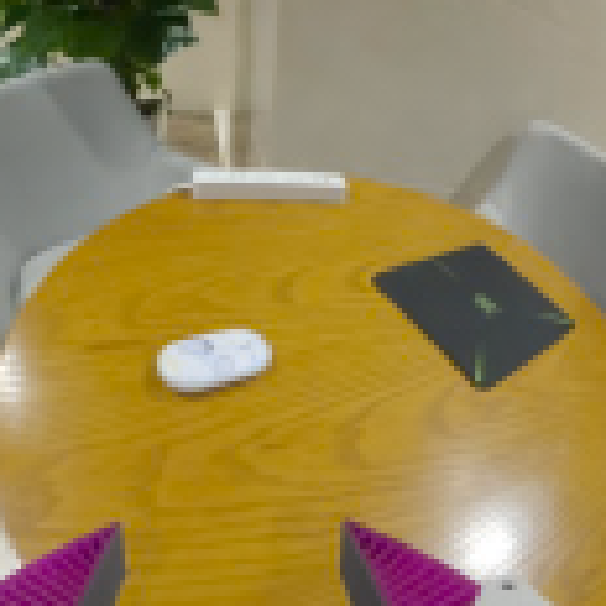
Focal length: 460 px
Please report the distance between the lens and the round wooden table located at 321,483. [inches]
13.7
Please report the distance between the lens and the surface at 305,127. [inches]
43.4
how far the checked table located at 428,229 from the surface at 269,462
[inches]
not in the image
